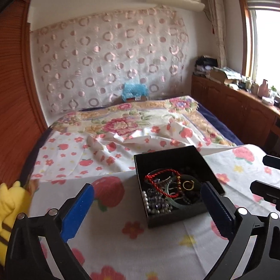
* **d_depth(the flowered bedspread at pixel (126, 122), the strawberry-print cloth at pixel (126, 243)) (centimetres):** 89
* **d_depth(pixel (49, 118), the black open box at pixel (206, 170)) (centimetres):** 159
* **d_depth(pixel (36, 167), pixel (153, 214)) (centimetres):** 35
